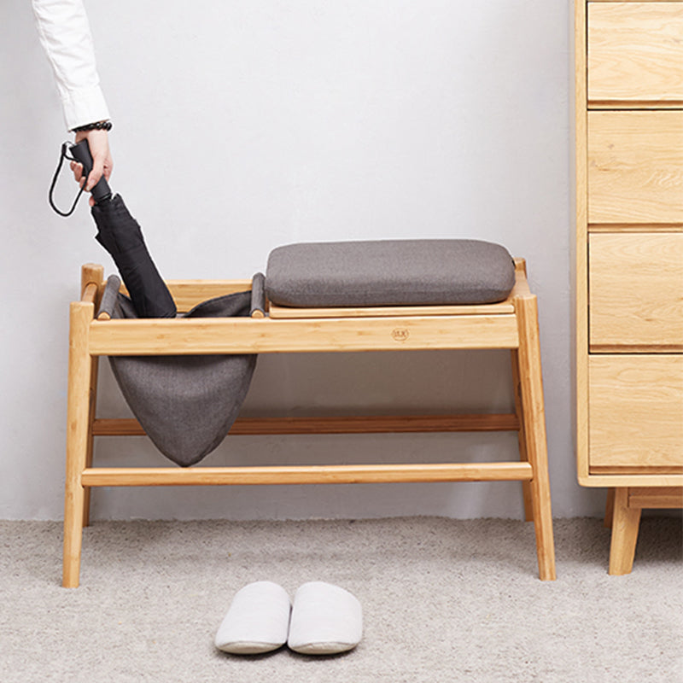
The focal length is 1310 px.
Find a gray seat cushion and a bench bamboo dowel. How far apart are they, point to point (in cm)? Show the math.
Gray seat cushion: pixel (388, 272), depth ~ 215.1 cm
Bench bamboo dowel: pixel (306, 475), depth ~ 220.5 cm
Offset in the image plane ~ 36.5 cm
Depth offset = 220.5 - 215.1 = 5.4 cm
Straight-line distance = sqrt(offset in the image plane**2 + depth offset**2) = sqrt(36.5**2 + 5.4**2) = 36.9 cm
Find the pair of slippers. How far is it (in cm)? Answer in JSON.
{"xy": [288, 621], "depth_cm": 209.0}
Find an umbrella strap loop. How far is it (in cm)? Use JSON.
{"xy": [55, 183], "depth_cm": 240.1}
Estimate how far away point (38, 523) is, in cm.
260.1
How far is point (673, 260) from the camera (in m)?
2.144
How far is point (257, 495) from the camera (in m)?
2.598
